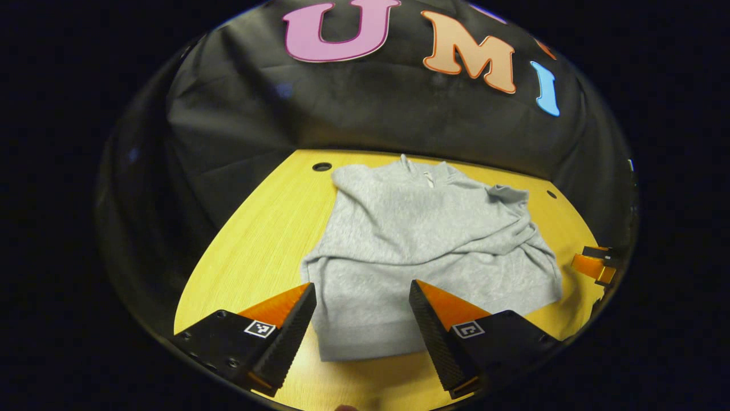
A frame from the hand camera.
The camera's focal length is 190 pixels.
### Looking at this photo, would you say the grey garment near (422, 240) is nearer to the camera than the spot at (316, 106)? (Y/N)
Y

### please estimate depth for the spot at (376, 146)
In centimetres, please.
52.9 centimetres

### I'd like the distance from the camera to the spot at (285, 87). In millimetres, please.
368 millimetres

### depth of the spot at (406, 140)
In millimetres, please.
500 millimetres

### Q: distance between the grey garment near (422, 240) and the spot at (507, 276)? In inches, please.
6.1 inches

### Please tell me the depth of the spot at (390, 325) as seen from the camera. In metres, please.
0.165 metres

